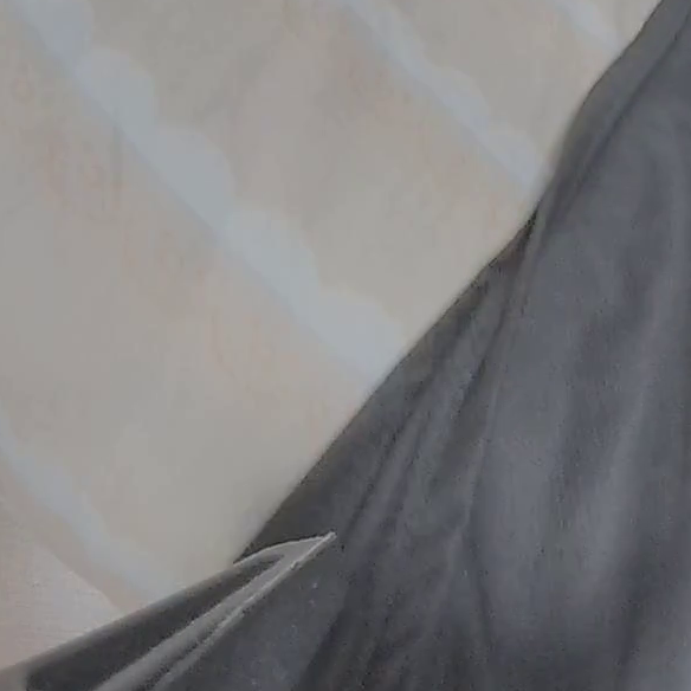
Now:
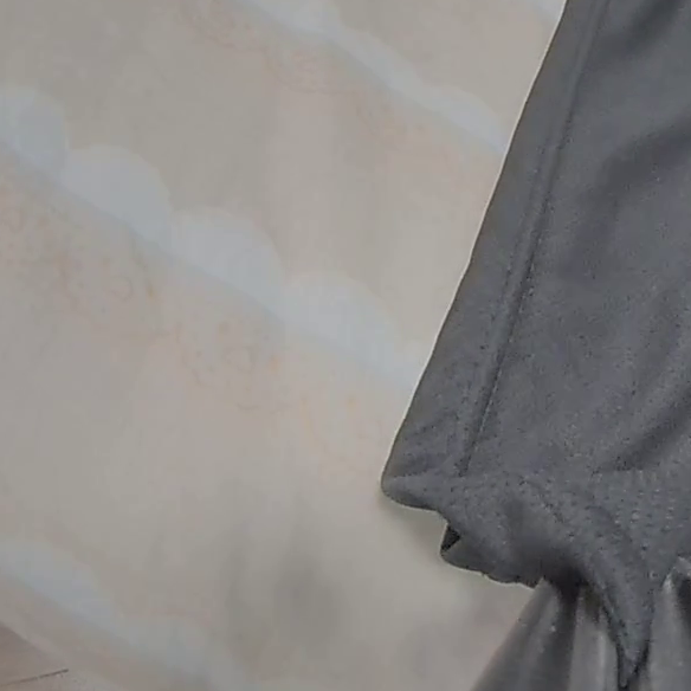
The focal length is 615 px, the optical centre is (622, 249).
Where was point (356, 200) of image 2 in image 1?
[321, 151]
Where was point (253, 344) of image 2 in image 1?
[188, 253]
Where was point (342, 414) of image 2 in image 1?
[243, 335]
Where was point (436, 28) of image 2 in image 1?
[455, 10]
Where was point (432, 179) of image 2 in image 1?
[399, 149]
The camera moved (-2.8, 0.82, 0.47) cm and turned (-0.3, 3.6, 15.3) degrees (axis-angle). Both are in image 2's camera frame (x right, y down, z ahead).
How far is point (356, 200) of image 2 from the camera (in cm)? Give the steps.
In image 1: (321, 151)
Lens distortion: too large to triangulate
Depth by eye ≈ 13.9 cm
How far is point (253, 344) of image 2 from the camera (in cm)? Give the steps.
In image 1: (188, 253)
Lens distortion: too large to triangulate
Depth by eye ≈ 10.9 cm
